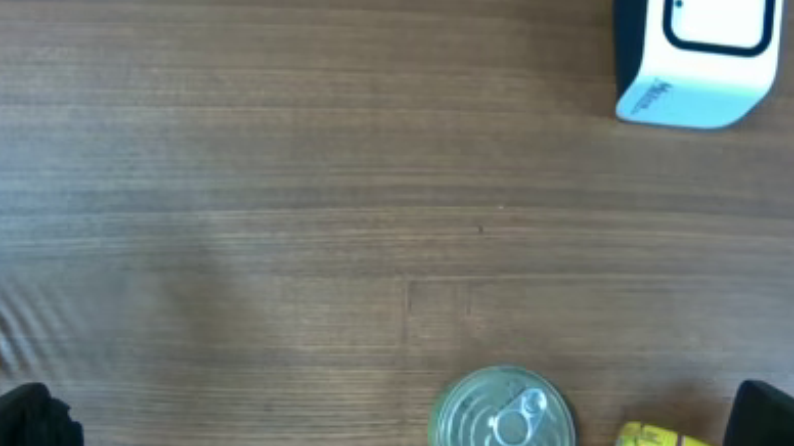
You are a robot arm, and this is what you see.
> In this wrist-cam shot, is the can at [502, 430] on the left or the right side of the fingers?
Right
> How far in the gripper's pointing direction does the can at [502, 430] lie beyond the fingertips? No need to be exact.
19 cm
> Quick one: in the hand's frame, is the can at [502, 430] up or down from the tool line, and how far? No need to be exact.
Down: 20 cm
